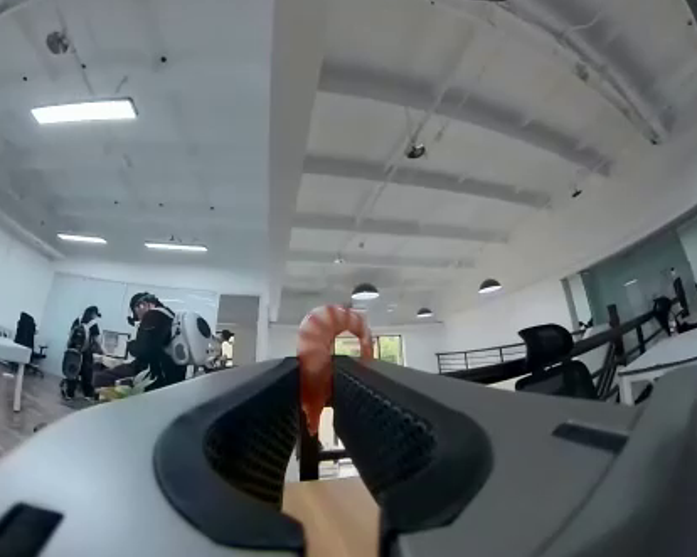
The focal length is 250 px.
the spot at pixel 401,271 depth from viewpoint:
6.89 m
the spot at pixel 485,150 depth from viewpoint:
3.34 m
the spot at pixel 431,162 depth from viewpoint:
3.55 m
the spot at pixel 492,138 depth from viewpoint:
3.10 m
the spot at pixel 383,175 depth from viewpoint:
3.71 m
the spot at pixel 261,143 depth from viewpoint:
2.86 m
